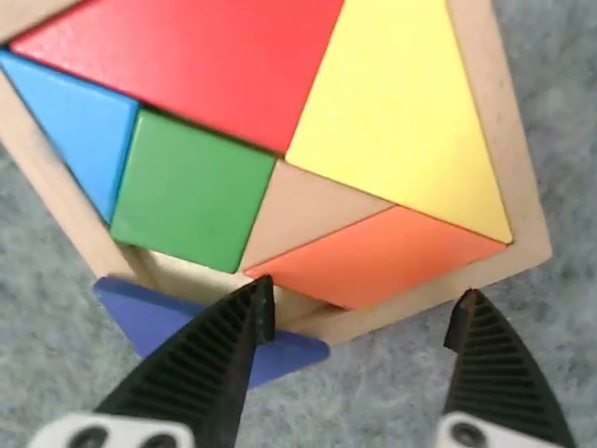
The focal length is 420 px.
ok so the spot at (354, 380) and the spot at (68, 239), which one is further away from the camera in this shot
Looks like the spot at (354, 380).
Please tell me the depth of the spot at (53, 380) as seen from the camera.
14.3 cm from the camera.
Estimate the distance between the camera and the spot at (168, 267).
Close to 12.8 cm.
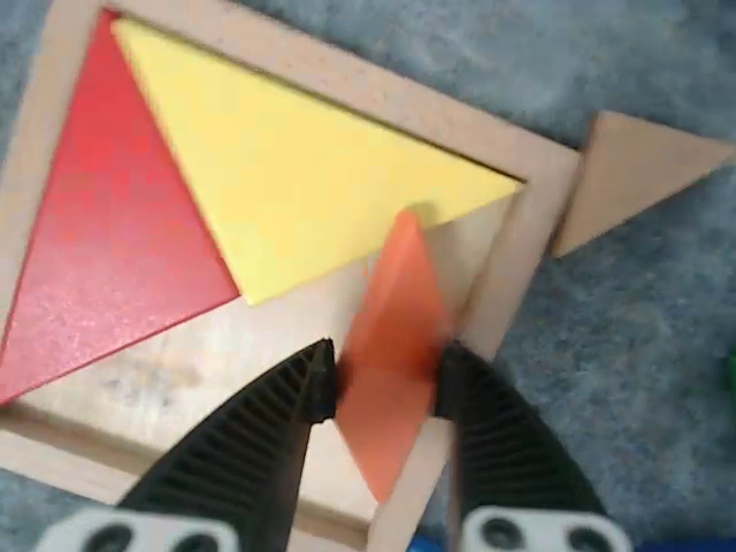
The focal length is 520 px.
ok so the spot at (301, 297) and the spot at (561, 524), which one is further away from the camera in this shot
Looks like the spot at (301, 297).
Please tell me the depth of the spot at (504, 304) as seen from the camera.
12.4 cm from the camera.
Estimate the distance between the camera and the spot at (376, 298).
Close to 11.8 cm.
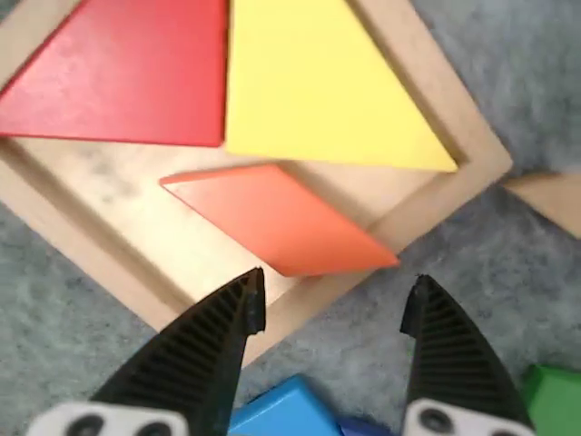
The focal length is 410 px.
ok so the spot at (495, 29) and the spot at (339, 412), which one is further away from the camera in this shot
Looks like the spot at (339, 412).
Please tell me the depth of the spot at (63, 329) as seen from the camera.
14.9 cm from the camera.
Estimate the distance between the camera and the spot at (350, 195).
Close to 13.2 cm.
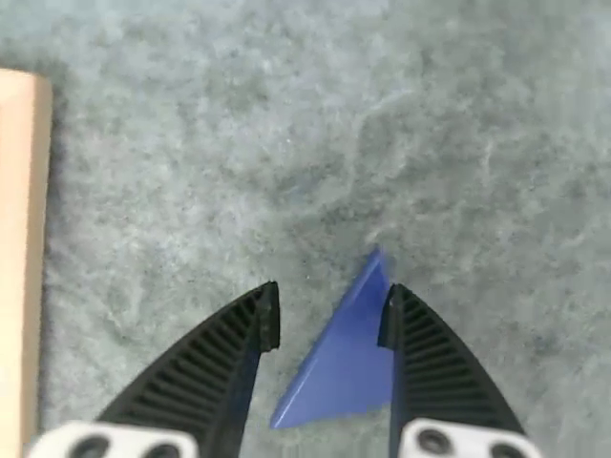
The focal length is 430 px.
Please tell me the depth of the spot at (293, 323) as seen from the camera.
14.1 cm from the camera.
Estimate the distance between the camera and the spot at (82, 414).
Close to 14.7 cm.
